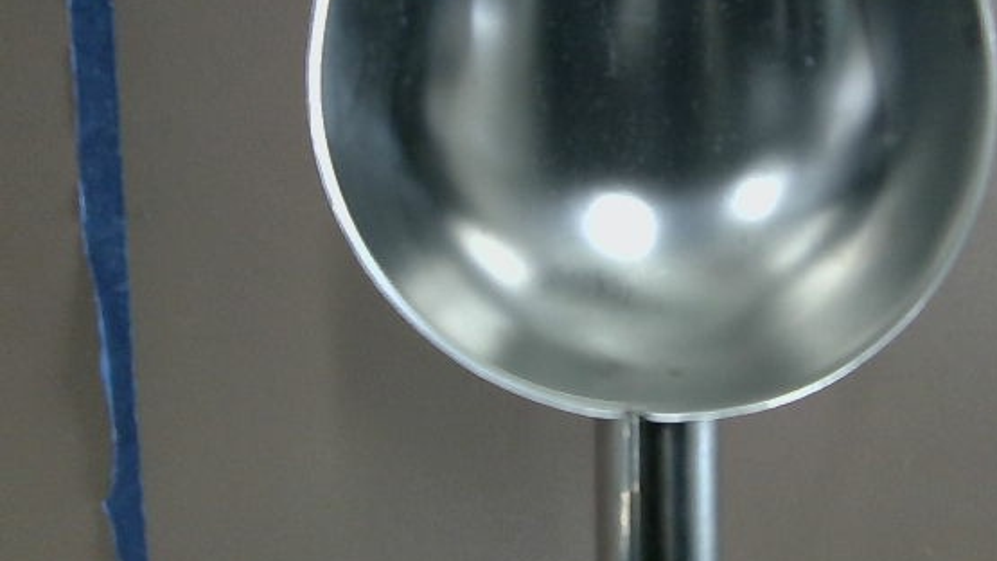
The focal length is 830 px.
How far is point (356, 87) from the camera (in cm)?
13.8
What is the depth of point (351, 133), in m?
0.136
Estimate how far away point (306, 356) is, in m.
0.212
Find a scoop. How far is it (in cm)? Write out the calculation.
Pixel: (652, 72)
Endpoints: (324, 181), (983, 181)
Span in pixels = 983 - 324 = 659 px
Real span ≈ 11.6 cm
Distance = focal length · real span / span in pixels = 830 · 11.6 / 659 = 14.6 cm
